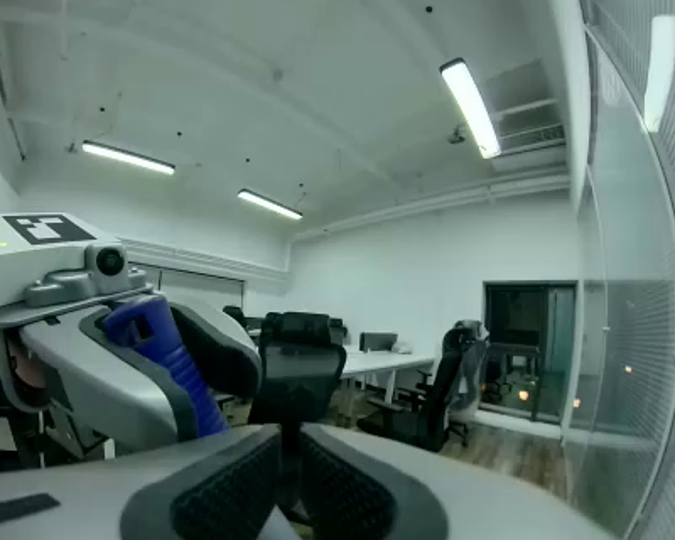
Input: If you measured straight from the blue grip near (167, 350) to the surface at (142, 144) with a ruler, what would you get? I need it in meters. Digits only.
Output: 5.13
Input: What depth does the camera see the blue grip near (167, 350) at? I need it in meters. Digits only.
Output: 0.10
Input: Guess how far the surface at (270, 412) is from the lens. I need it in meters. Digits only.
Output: 1.41
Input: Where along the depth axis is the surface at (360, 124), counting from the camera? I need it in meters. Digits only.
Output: 3.48
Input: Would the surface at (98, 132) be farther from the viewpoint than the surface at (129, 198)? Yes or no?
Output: no
